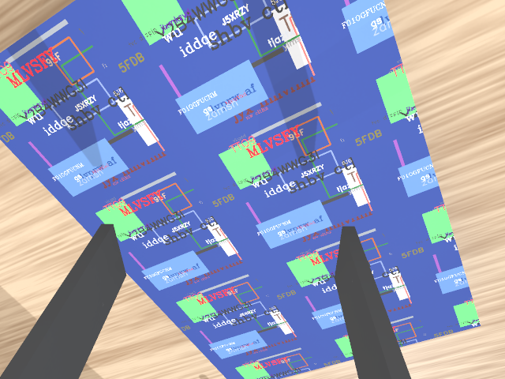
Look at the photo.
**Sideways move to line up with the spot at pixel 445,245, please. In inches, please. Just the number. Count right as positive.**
+3.2

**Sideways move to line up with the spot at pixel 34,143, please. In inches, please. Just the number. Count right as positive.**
-2.6

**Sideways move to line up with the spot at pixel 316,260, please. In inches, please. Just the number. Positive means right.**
+1.3

